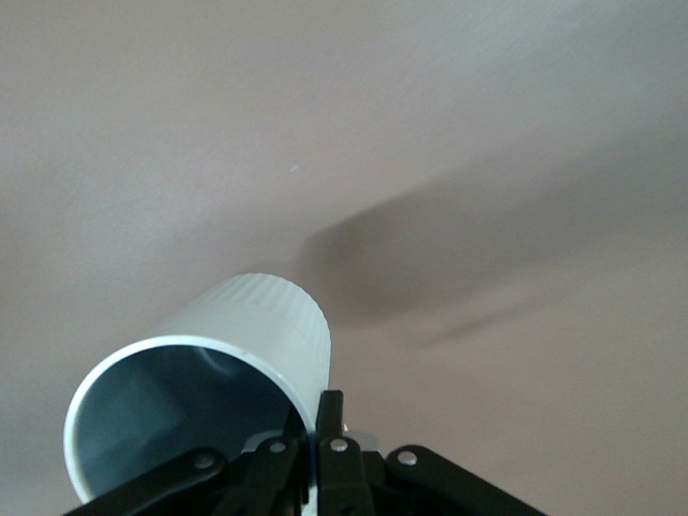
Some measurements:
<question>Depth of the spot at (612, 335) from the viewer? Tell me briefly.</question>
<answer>About 28.1cm.</answer>
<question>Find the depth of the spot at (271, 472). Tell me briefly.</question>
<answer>10.4cm from the camera.</answer>
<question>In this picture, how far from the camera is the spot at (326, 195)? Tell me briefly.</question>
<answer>About 27.1cm from the camera.</answer>
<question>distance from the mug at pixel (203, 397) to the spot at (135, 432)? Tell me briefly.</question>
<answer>Best guess: 4.0cm.</answer>
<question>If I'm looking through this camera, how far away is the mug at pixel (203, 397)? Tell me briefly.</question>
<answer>Roughly 19.2cm.</answer>
